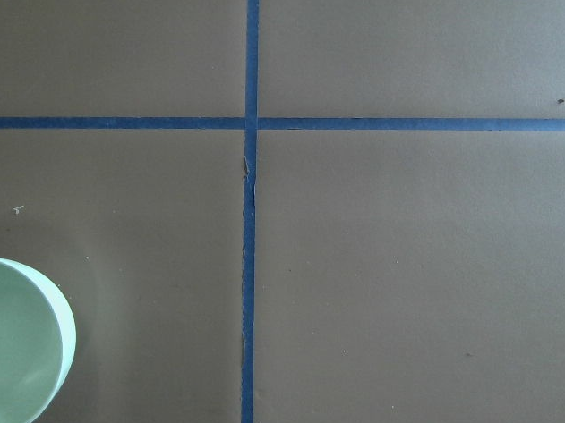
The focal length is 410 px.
depth at the surface at (389, 355): 34.8 centimetres
the surface at (243, 27) depth: 35.2 centimetres
the surface at (448, 359) / the surface at (154, 169) distance: 29.6 centimetres
lens-to-surface at (118, 384) distance: 35.4 centimetres
the surface at (448, 359) distance to camera: 34.7 centimetres
the surface at (457, 22) distance to camera: 34.7 centimetres
